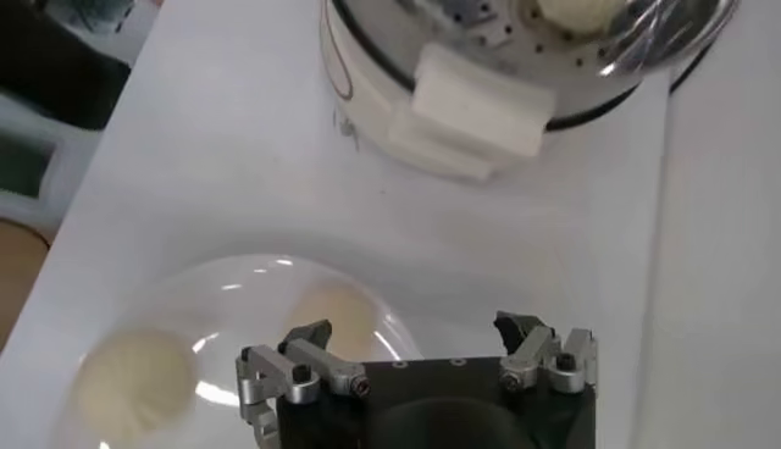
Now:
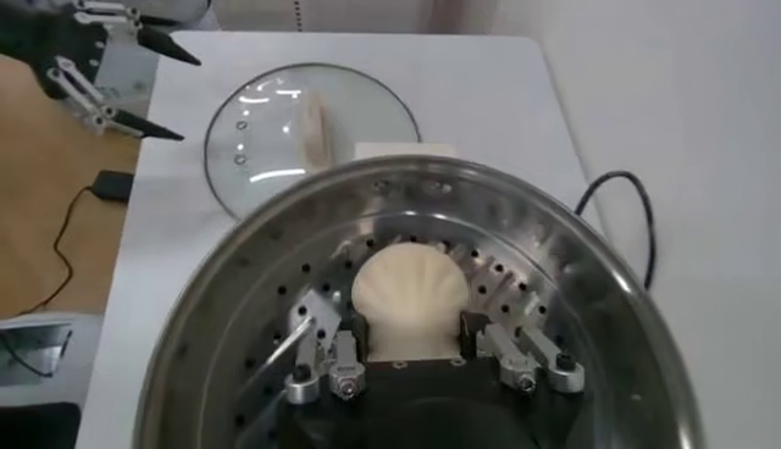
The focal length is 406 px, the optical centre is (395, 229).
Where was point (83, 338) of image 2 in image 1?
[143, 18]
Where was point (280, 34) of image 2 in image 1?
out of view
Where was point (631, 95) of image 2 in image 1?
out of view
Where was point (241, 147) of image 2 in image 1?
out of view
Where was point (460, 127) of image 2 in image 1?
out of view
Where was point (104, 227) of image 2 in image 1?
out of view
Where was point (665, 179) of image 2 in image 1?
out of view
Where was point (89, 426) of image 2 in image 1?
out of view
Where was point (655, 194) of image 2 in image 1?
out of view
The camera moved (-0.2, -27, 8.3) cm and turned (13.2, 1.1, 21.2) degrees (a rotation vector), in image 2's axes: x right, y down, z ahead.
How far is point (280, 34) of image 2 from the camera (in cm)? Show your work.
In image 1: out of view, so can't triangulate
Estimated depth ≈ 61.8 cm
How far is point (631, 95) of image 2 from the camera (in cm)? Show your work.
In image 1: out of view, so can't triangulate
Estimated depth ≈ 44.2 cm
